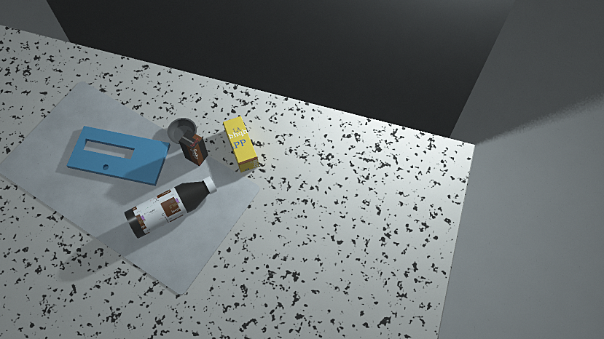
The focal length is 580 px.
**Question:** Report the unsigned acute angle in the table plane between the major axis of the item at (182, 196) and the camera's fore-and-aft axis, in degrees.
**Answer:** 60°

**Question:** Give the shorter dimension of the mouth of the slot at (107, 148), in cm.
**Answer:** 2.3 centimetres

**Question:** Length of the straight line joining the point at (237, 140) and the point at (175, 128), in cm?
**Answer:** 13.0 centimetres

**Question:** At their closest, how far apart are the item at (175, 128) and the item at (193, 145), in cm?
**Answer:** 0.6 centimetres

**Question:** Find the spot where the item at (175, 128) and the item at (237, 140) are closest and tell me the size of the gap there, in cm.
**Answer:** 5.0 centimetres

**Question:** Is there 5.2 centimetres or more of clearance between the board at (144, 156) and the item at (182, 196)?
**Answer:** no

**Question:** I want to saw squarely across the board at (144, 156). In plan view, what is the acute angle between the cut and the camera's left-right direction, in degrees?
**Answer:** 78°

